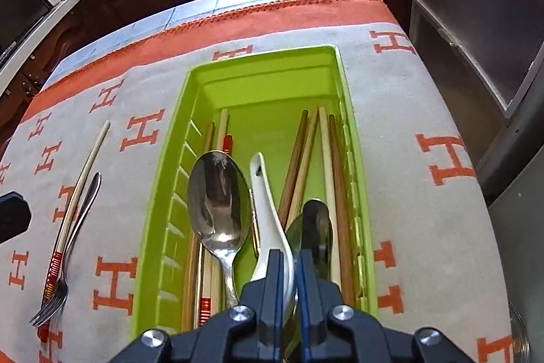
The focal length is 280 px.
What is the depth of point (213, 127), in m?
0.222
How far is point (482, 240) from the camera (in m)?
0.149
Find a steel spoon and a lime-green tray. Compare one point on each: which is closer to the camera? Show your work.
Steel spoon: at (219, 211), depth ~ 16.0 cm
Lime-green tray: at (265, 92), depth ~ 22.4 cm
Depths: 16.0 < 22.4
Closer to the camera: steel spoon
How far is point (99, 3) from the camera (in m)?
0.650
